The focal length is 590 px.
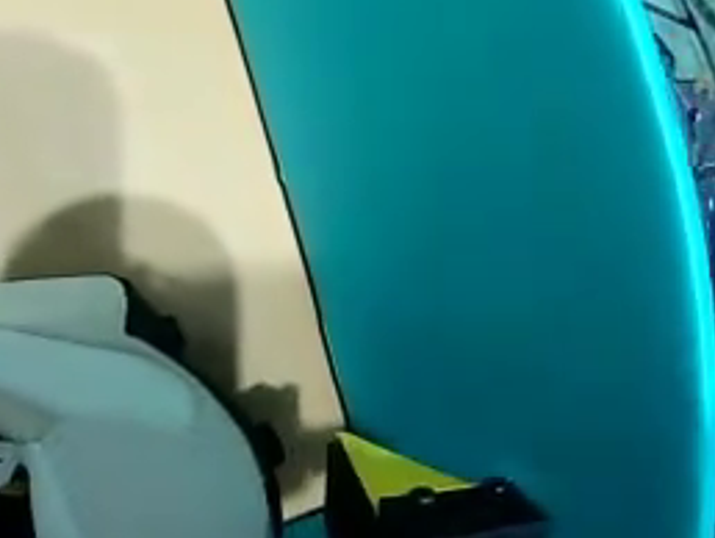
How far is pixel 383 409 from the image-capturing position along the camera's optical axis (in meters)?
0.169

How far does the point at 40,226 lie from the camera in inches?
5.98

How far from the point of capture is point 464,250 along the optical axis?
119 millimetres

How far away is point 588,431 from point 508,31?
0.070 meters

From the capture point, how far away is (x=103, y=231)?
16.1cm

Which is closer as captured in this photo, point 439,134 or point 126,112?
point 439,134

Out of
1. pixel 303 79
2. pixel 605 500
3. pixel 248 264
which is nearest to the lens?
pixel 605 500

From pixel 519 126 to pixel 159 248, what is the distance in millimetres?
116

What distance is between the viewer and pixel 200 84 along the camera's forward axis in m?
0.176

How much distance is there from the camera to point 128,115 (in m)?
0.164

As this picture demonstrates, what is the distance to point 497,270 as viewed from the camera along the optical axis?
0.111 m

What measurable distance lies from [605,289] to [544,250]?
0.014m

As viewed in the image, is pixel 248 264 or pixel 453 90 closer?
pixel 453 90

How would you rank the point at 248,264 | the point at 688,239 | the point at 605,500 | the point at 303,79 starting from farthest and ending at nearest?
1. the point at 248,264
2. the point at 303,79
3. the point at 605,500
4. the point at 688,239

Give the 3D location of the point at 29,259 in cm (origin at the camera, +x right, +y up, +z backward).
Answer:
(-9.4, 0.2, -15.0)

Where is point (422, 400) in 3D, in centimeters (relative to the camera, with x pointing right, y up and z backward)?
(1.7, -3.4, -14.9)

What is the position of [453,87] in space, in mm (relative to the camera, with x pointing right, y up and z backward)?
(19, 33, -106)

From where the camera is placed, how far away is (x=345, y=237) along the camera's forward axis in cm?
16.1

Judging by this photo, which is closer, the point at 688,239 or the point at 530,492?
the point at 688,239

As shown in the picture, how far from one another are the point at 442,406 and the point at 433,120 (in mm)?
69

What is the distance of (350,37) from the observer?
0.421 feet

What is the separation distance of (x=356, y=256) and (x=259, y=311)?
43mm

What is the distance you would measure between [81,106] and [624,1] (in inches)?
5.88
